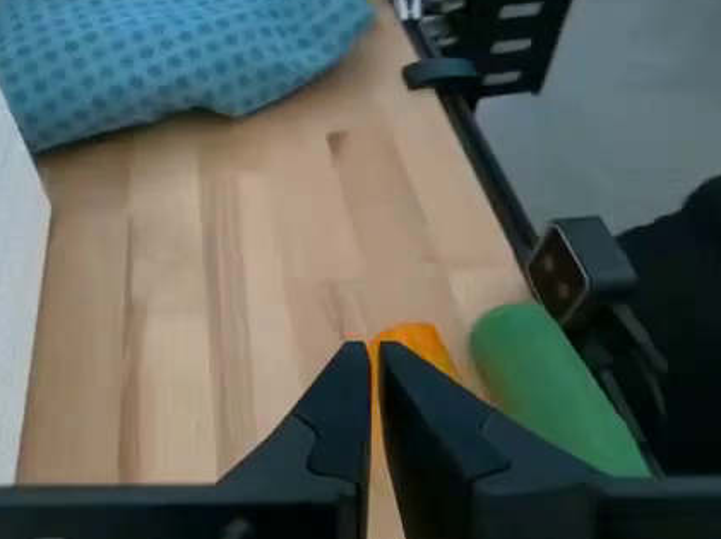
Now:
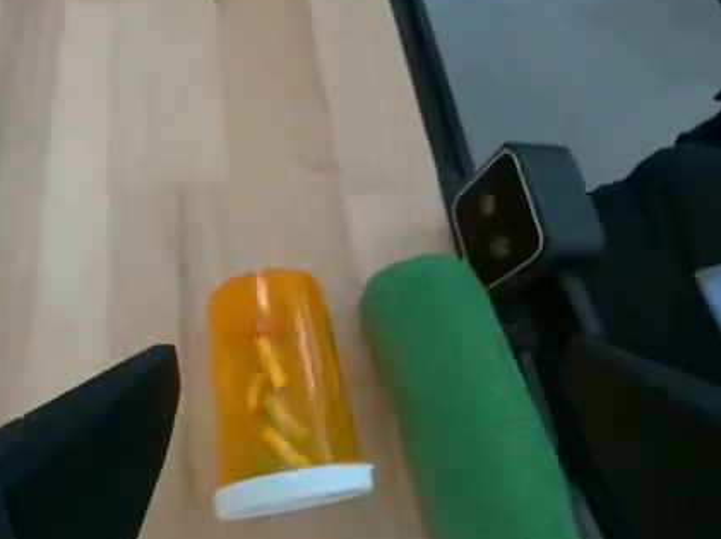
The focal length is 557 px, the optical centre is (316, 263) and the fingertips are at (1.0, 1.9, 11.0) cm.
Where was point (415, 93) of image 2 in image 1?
[487, 200]
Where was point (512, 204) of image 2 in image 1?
[564, 261]
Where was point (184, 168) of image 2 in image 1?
[333, 272]
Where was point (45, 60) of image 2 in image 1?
[232, 217]
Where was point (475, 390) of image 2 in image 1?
[560, 390]
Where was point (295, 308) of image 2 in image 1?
[424, 344]
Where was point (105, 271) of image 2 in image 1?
[293, 344]
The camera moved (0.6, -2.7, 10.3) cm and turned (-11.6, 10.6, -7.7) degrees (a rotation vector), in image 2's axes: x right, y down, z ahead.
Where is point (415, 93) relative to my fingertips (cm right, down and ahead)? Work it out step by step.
In image 1: (487, 200)
Lens distortion: small
With the camera's turn undone = (487, 200) rotated by (11.6, -10.6, 7.7) degrees = (398, 104)
Shift in x = 398 - 415 = -17 px
Pixels from centre = 398 - 316 = 82 px
Depth = (focal length * move right - pixels from centre * move ahead) / shift = (557 * 0.6 - 82 * 10.3) / (-17) = (334.2 - 844.6) / (-17) = -510.4 / (-17) = 30.0 cm
Right of the camera = (x - centre x) * depth / focal length = (415 - 316) * 30.0 / 557 = 5.3 cm
Down from the camera = (y - centre y) * depth / focal length = (93 - 263) * 30.0 / 557 = -9.2 cm
From the fingertips = (right, down, depth) - fingertips = (5.3, -9.2, 30.0) - (1.0, 1.9, 11.0) = (4.3, -11.1, 19.0) cm
If I closed now, would that point be between the fingertips? no
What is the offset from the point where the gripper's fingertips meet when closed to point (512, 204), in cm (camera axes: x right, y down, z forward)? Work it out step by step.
In image 1: (564, 261)
Lens distortion: small
With the camera's turn undone = (564, 261) rotated by (11.6, -10.6, 7.7) degrees = (457, 176)
Shift in x = 457 - 512 = -55 px
Pixels from centre = 457 - 316 = 141 px
Depth = (focal length * move right - pixels from centre * move ahead) / shift = (557 * 0.6 - 141 * 10.3) / (-55) = (334.2 - 1452.3) / (-55) = -1118.1 / (-55) = 20.3 cm
Right of the camera = (x - centre x) * depth / focal length = (512 - 316) * 20.3 / 557 = 7.1 cm
Down from the camera = (y - centre y) * depth / focal length = (204 - 263) * 20.3 / 557 = -2.2 cm
From the fingertips = (right, down, depth) - fingertips = (7.1, -2.2, 20.3) - (1.0, 1.9, 11.0) = (6.1, -4.1, 9.3) cm
If I closed now, would that point be between the fingertips? no
